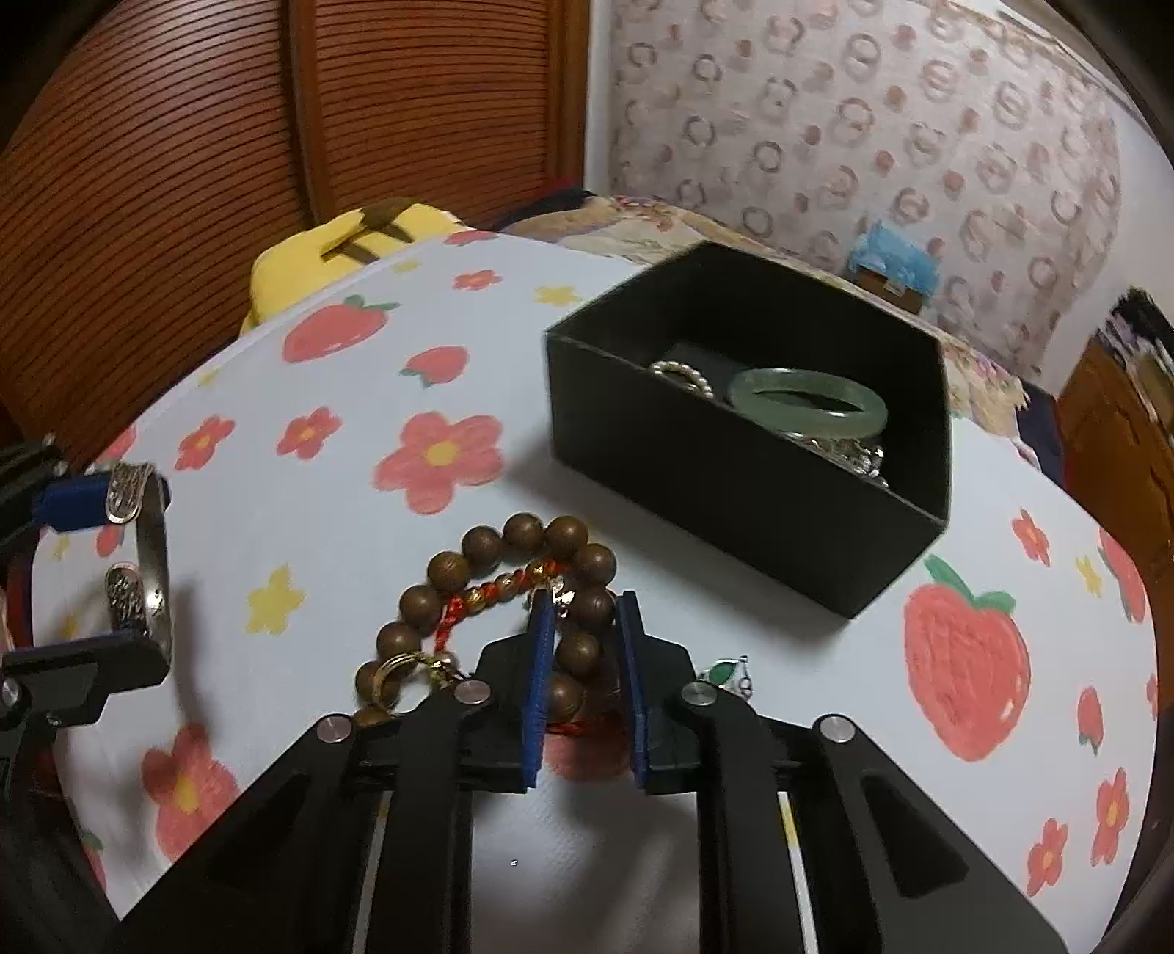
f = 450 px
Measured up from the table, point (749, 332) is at 2.0 centimeters.
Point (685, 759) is 4.9 centimeters above the table.
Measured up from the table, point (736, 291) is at 3.8 centimeters.
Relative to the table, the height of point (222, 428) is 0.0 centimeters.
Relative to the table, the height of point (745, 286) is 4.2 centimeters.
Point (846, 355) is 3.0 centimeters above the table.
